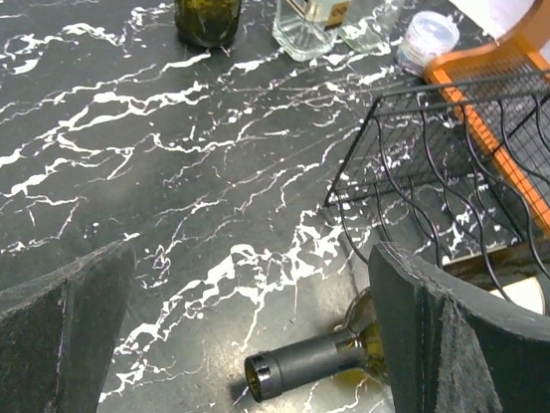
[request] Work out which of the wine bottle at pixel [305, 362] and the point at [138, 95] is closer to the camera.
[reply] wine bottle at pixel [305, 362]
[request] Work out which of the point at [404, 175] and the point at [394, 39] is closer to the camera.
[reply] point at [404, 175]
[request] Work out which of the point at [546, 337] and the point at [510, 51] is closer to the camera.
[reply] point at [546, 337]
